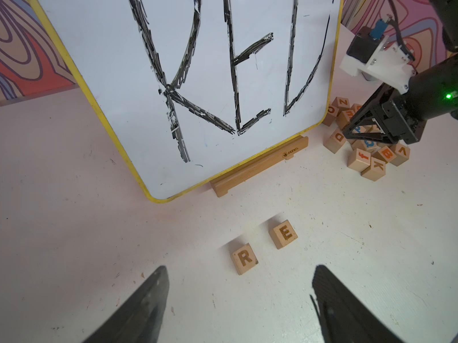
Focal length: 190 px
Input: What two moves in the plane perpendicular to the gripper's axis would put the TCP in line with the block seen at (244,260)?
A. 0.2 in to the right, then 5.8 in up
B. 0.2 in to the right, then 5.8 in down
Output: B
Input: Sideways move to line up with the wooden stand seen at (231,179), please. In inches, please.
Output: 0.6 in to the left
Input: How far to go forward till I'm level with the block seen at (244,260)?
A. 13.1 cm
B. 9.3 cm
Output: A
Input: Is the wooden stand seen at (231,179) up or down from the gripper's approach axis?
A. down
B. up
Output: A
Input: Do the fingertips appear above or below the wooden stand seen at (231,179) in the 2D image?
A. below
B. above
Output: A
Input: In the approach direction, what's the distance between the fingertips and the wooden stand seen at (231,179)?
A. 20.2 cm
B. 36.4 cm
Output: A
